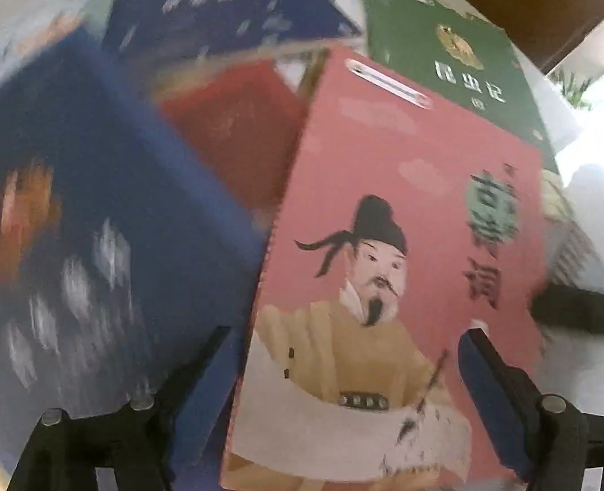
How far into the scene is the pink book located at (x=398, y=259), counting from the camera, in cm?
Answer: 15.4cm
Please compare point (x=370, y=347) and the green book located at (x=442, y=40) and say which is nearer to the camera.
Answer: point (x=370, y=347)
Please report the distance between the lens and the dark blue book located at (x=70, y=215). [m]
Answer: 0.118m
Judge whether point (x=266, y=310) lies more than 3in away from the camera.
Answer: yep
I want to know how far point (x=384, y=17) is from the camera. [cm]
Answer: 21.8cm
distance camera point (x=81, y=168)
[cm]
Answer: 12.3cm
